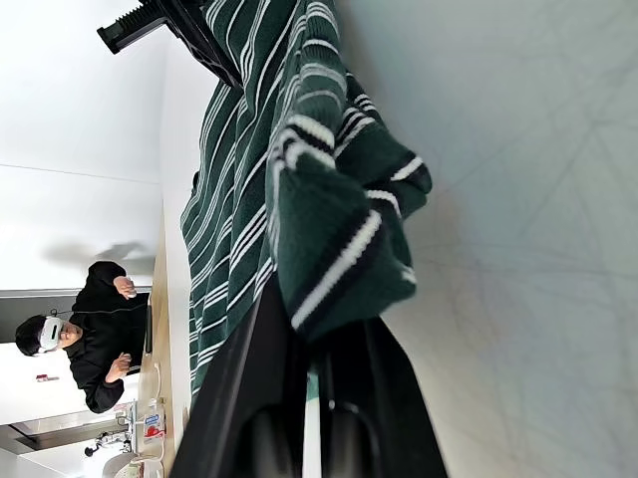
What's the depth of the spot at 477,267 in this frame in centimetres? Just the number.
9.4
Is the spot at 612,340 or is the spot at 446,304 the farther one from the camera?
spot at 446,304
What's the depth of the spot at 190,22 in this frame in centimetres? Just the number.
20.6
